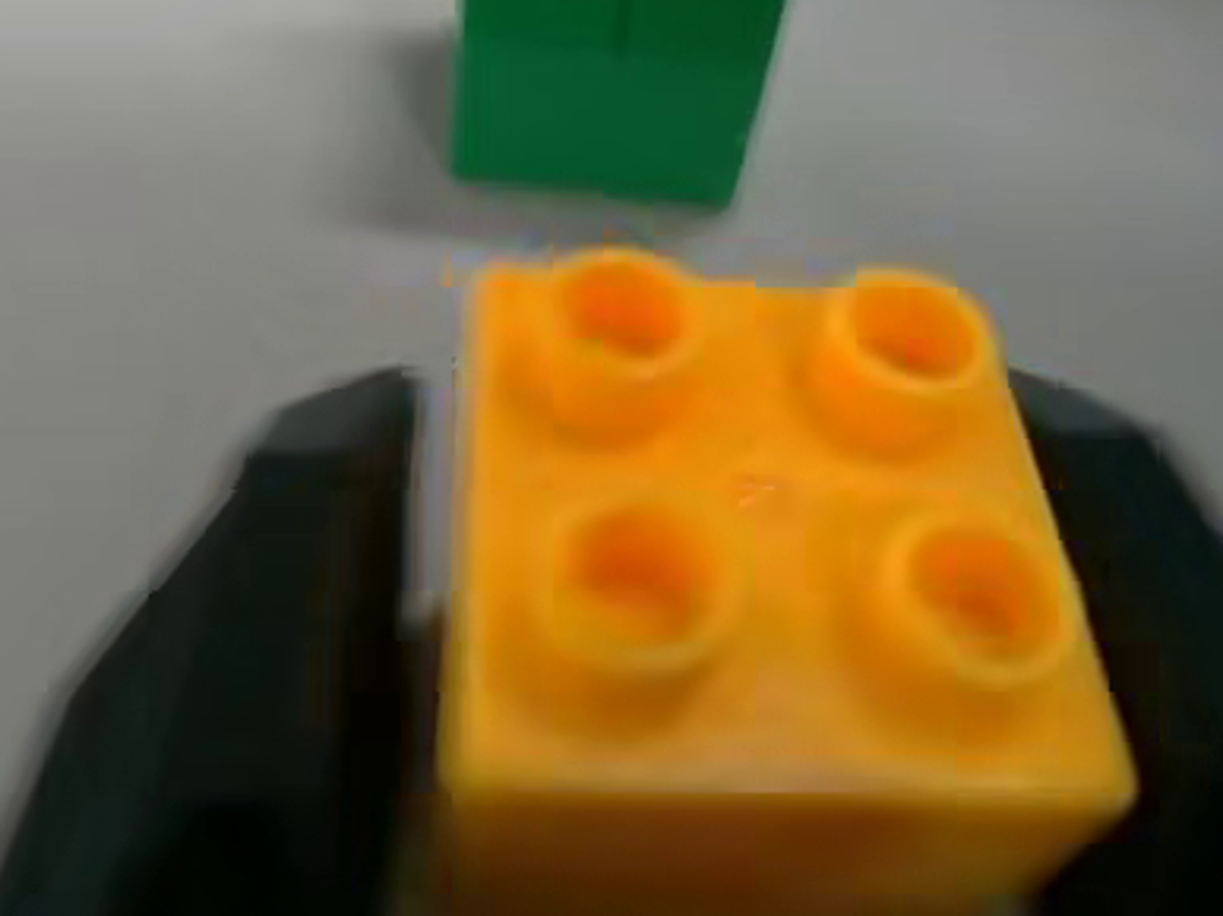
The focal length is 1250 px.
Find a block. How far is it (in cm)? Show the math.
Position in the image: (782, 715)
Edges: (448, 626), (1084, 636)
Span in pixels = sqrt((1084 - 448)^2 + (636 - 626)^2) = 636 px
Physical span ≈ 3.3 cm
Distance from the camera = focal length * physical span / span in pixels = 1250 * 3.3 / 636 = 6.5 cm
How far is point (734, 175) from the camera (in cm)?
13.2
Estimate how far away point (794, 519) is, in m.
0.071
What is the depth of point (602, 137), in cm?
12.9
